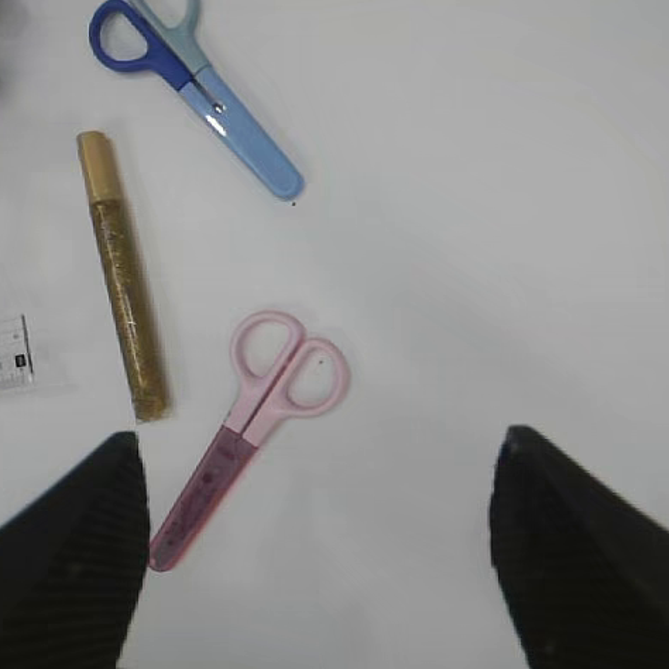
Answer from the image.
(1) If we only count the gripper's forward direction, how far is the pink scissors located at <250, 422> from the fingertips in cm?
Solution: Approx. 15.0 cm
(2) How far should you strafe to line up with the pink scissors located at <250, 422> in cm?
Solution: Left: 2.5 cm
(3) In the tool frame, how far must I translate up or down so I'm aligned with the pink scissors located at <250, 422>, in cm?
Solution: Down: 9.6 cm
